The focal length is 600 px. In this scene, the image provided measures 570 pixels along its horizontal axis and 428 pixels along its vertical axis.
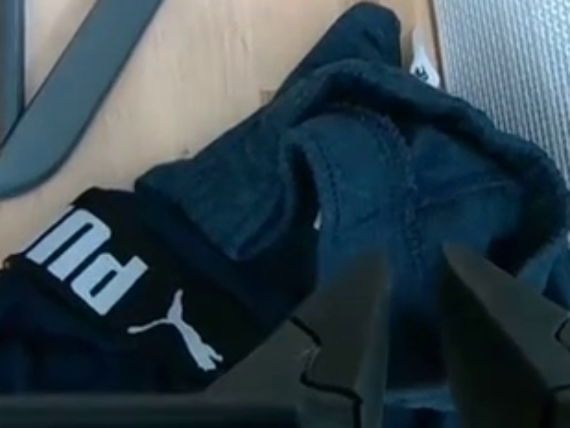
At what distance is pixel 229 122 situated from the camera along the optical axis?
10.20 inches

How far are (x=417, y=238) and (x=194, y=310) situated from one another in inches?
3.25

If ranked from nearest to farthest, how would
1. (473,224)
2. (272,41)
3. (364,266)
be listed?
(364,266) < (473,224) < (272,41)

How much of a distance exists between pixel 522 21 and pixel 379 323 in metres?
0.203

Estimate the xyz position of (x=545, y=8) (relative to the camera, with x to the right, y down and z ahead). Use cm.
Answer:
(10.4, -8.3, 22.4)

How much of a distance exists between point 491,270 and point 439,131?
13.8 cm

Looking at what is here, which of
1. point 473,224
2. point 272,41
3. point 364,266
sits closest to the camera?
point 364,266

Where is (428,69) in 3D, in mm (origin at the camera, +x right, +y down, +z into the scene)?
(74, -74, 297)

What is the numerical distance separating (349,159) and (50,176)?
112mm

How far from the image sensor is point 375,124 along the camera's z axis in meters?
0.207

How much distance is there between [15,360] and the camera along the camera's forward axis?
0.632 ft

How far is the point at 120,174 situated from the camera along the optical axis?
0.796 ft

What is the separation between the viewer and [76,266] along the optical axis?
0.208 metres

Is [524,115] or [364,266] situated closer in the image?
[364,266]

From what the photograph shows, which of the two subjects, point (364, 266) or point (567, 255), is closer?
point (364, 266)

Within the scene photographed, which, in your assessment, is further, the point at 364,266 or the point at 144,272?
the point at 144,272

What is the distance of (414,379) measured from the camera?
204 millimetres

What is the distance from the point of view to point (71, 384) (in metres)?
0.196

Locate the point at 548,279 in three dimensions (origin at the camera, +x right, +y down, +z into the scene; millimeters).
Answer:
(96, 24, 209)

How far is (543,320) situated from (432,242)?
0.486 ft

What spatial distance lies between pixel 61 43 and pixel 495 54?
18.0 centimetres

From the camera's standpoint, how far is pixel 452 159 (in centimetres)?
21.7

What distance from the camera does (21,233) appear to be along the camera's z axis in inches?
9.03
